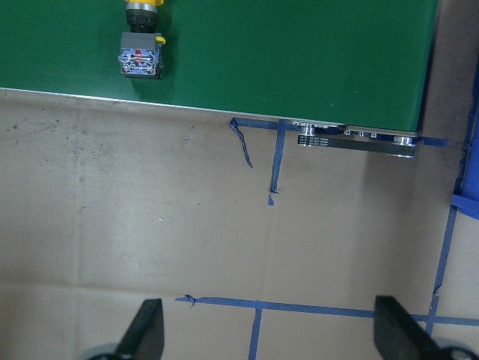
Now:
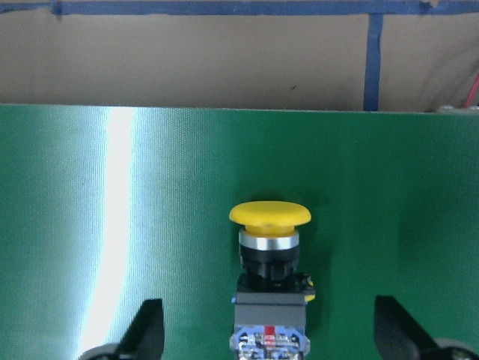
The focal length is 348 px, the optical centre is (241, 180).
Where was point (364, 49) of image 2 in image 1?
out of view
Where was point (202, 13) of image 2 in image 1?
out of view
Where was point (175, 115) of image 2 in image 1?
out of view
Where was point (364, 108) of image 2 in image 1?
out of view
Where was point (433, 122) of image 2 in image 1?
out of view
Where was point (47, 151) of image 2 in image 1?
out of view
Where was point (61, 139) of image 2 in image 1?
out of view
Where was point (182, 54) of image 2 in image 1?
out of view
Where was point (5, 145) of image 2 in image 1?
out of view
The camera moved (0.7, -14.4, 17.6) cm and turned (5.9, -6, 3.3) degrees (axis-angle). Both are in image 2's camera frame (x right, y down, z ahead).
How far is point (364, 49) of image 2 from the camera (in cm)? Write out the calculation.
Same point in image 1: out of view, so can't triangulate
Depth ≈ 24.7 cm
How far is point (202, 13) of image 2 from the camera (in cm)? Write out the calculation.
Same point in image 1: out of view, so can't triangulate
Depth ≈ 25.6 cm
